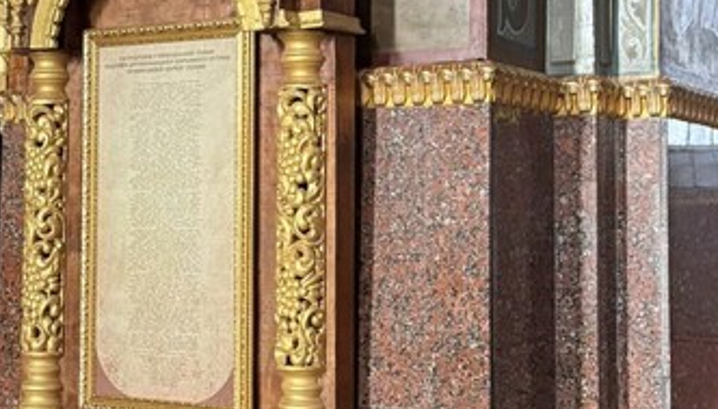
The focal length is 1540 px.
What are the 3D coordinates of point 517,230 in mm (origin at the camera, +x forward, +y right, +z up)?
(5102, 522, -84)

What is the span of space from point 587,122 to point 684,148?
47cm

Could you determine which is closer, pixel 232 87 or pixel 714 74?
pixel 232 87

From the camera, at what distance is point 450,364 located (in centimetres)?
497

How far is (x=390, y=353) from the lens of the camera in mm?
5081

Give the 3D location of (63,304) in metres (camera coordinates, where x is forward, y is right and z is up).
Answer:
(5.47, -1.05, -0.36)

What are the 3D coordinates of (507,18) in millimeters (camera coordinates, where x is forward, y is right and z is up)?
(5117, 492, 619)

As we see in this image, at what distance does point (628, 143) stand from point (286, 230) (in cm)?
130

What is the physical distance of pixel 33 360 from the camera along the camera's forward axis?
5444 millimetres

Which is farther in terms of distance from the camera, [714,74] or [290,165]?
[714,74]

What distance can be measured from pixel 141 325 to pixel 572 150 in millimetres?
1604

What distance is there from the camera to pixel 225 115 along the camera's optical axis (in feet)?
16.9

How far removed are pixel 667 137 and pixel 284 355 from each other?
61.6 inches

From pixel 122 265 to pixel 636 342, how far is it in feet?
5.92

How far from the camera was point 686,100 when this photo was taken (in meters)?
5.59

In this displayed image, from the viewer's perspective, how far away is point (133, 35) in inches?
211

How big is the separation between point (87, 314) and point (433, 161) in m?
1.38

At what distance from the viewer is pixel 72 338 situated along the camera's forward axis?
5.47 meters

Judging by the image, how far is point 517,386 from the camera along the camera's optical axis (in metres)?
5.10

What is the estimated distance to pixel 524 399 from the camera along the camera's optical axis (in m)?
5.14
